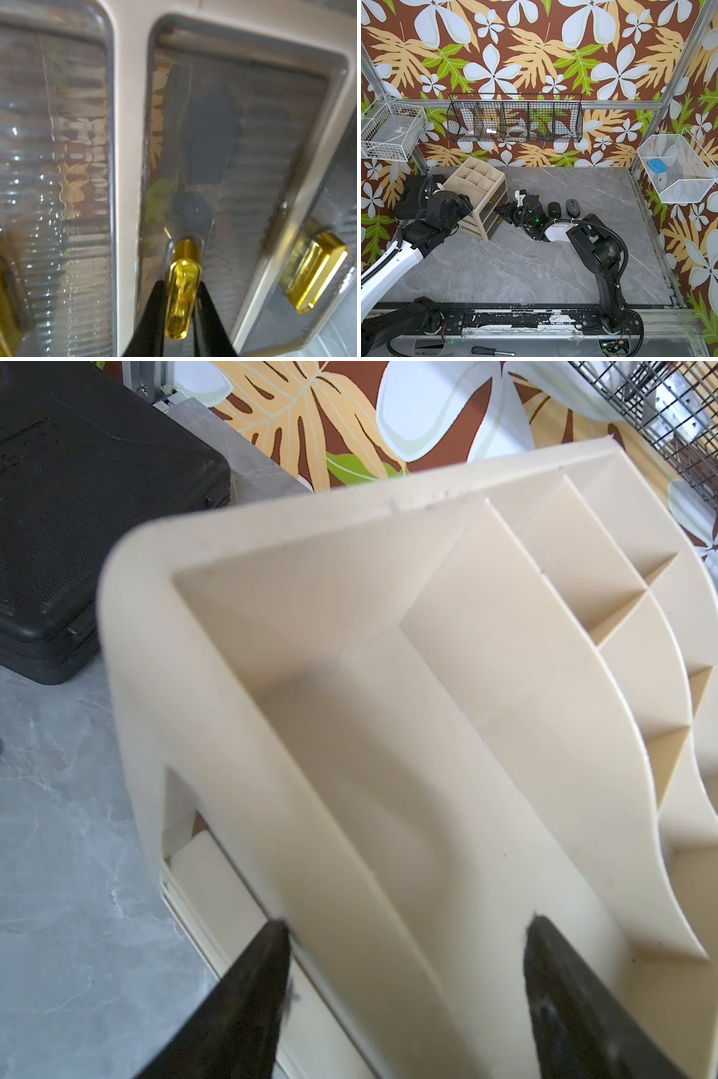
sensor-to-black case at <0, 498> distance:
28.5 cm
estimated depth of point <0, 715>:
29.6 cm
lens-to-point <65, 868> distance:
27.7 cm
distance from camera to point <153, 954>:
27.5 cm
d_depth(point <161, 495>, point <558, 715>):
18.0 cm
point <514, 796> observed depth:
18.2 cm
point <55, 757> camera range:
29.7 cm
